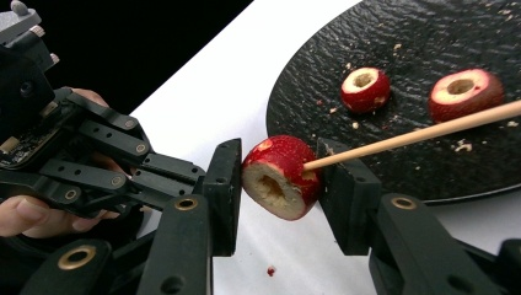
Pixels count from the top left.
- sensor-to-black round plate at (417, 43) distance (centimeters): 19.4
